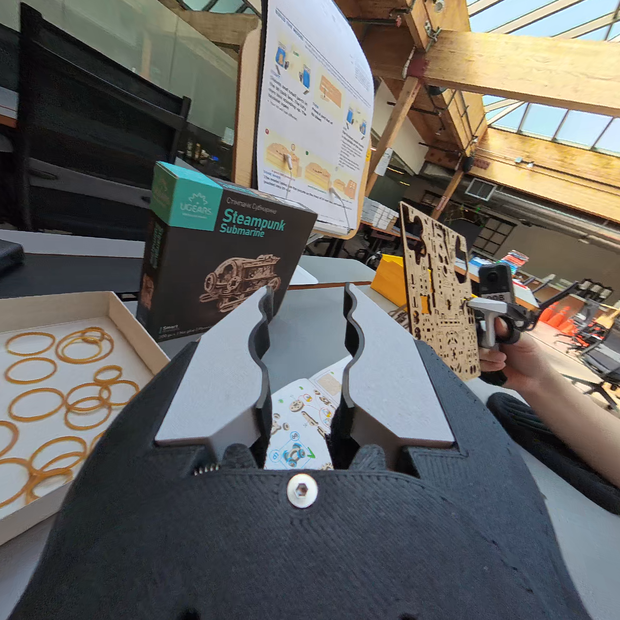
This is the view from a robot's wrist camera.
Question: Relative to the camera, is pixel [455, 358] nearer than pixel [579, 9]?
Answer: yes

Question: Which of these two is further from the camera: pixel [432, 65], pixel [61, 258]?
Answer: pixel [432, 65]

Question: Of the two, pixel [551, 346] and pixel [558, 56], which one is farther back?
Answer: pixel [551, 346]

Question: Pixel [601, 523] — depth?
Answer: 0.32 m

